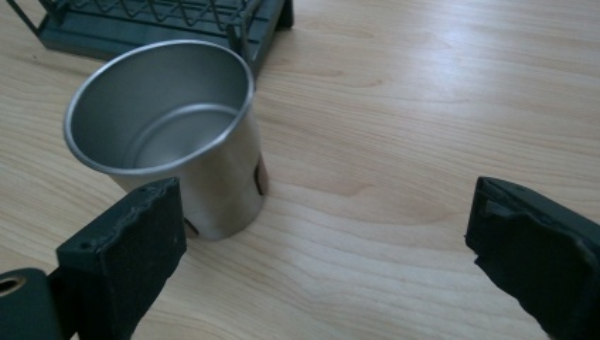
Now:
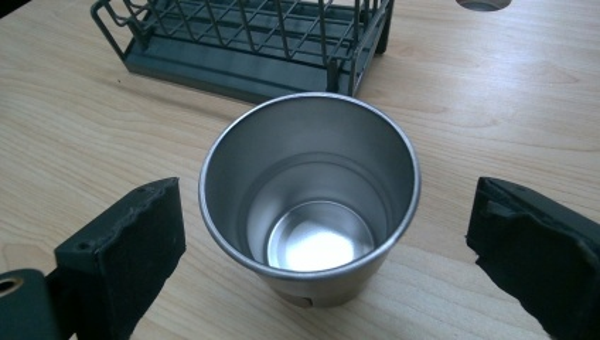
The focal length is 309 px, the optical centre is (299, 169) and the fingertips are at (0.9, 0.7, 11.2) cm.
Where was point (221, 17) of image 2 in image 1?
out of view
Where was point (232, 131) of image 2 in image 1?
[105, 74]
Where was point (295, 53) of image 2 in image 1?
[196, 21]
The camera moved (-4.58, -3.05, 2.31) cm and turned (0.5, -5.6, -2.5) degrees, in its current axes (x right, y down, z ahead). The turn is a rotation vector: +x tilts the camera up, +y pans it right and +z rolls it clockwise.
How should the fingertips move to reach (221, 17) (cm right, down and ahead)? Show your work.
Match in image 1: out of view, so can't triangulate
Depth ≈ 26.1 cm
Right of the camera = (x − centre x) × depth ÷ focal length = (221 − 299) × 26.1 ÷ 309 = -6.6 cm
Down from the camera = (y − centre y) × depth ÷ focal length = (17 − 169) × 26.1 ÷ 309 = -12.8 cm
From the fingertips = (right, down, depth) − fingertips = (-6.6, -12.8, 26.1) − (0.9, 0.7, 11.2) = (-7.5, -13.5, 14.9) cm
Between the fingers? no
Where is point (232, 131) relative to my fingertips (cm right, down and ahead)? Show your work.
Match in image 1: (105, 74)
Lens distortion: small
With the camera's turn undone = (105, 74) rotated by (-0.5, 5.6, 2.5) degrees = (149, 75)
Parallax in x = 149 − 232 = -83 px
Pixels from centre = 149 − 299 = -150 px
Depth = (focal length × move right − pixels from centre × move ahead) ÷ parallax = (309 × (-4.58) − (-150) × 2.31) ÷ (-83) = (-1415.22 − (-346.5)) ÷ (-83) = -1068.72 ÷ (-83) = 12.9 cm
Right of the camera = (x − centre x) × depth ÷ focal length = (232 − 299) × 12.9 ÷ 309 = -2.8 cm
Down from the camera = (y − centre y) × depth ÷ focal length = (131 − 169) × 12.9 ÷ 309 = -1.6 cm
From the fingertips = (right, down, depth) − fingertips = (-2.8, -1.6, 12.9) − (0.9, 0.7, 11.2) = (-3.7, -2.3, 1.7) cm
Between the fingers? no
